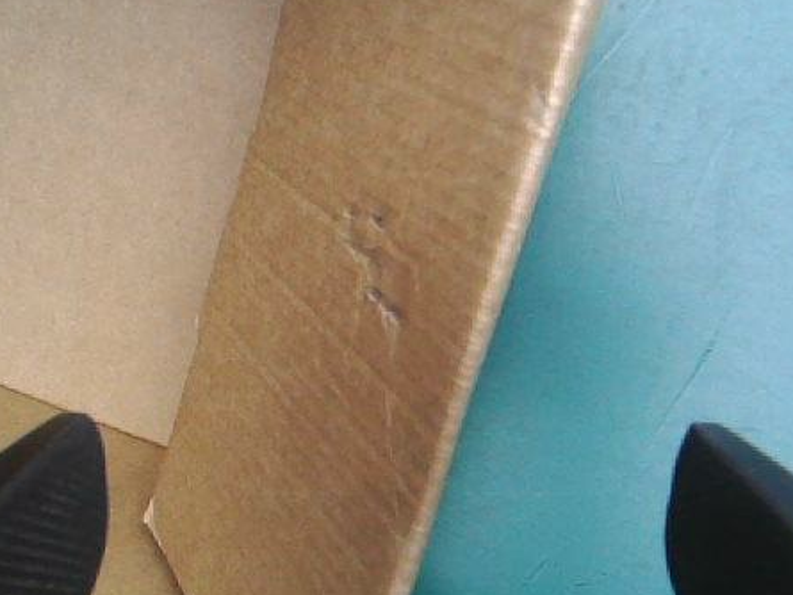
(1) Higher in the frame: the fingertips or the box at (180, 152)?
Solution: the box at (180, 152)
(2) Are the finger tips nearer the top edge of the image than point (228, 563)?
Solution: yes
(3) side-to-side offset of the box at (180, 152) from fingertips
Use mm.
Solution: 68 to the left
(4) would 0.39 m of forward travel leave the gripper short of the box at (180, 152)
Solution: no
